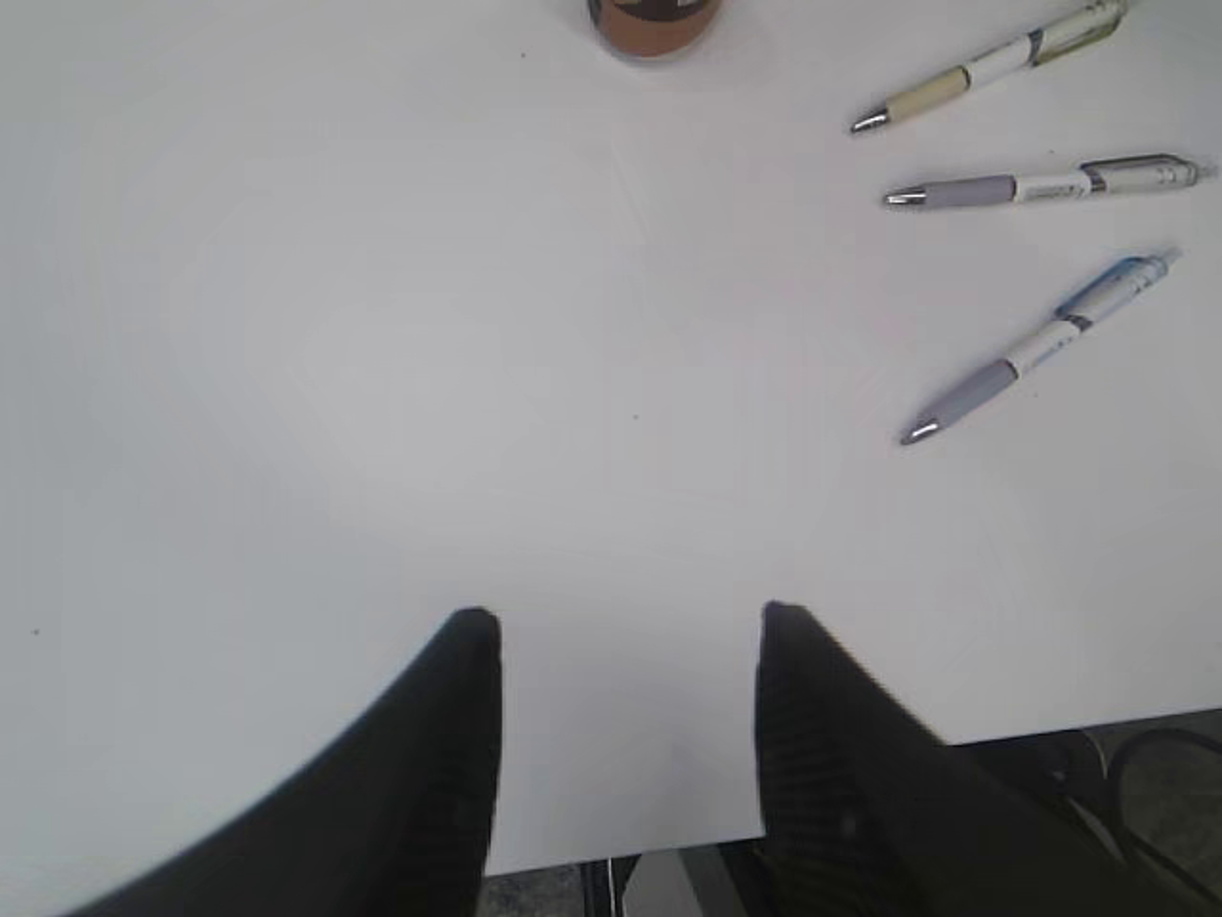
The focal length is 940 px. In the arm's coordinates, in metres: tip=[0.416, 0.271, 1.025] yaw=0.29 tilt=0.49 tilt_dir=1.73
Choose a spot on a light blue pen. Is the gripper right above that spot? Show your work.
Light blue pen: pixel (1135, 276)
Where the gripper would land: (574, 579)
Gap right in the image ≈ 0.237 m
Gap up in the image ≈ 0.130 m
Image right, in the arm's axes = (cos(yaw), sin(yaw)) = (cos(0.29), sin(0.29)) = (0.958, 0.286)
Image up, in the arm's axes = (-sin(yaw), cos(yaw)) = (-0.286, 0.958)
Move = gap right * image right + gap up * image up = 0.237 * (0.958, 0.286) + 0.130 * (-0.286, 0.958) = (0.190, 0.192) m
Target = tip + move = (0.416, 0.271) + (0.190, 0.192) = (0.606, 0.463) m
Distance to move = sqrt(0.190^2 + 0.192^2) = 0.270 m
Lined up (within 0.02 m)? 0.270 >= 0.02, so no
